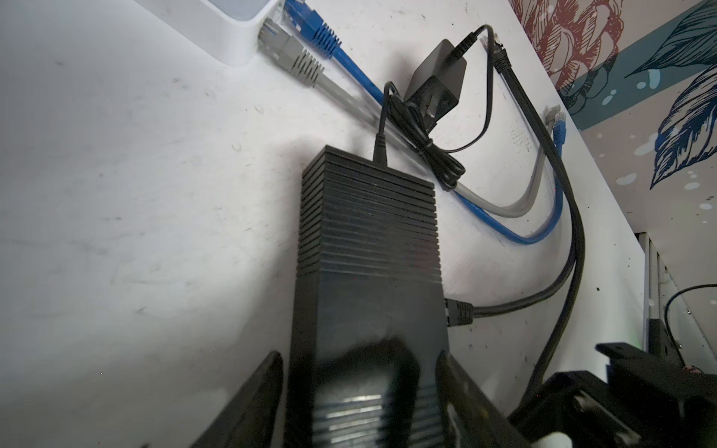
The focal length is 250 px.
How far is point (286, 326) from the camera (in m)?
0.104
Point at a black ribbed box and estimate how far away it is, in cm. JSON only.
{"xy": [369, 336], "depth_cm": 9.3}
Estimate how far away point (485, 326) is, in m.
0.167
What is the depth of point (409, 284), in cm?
11.0
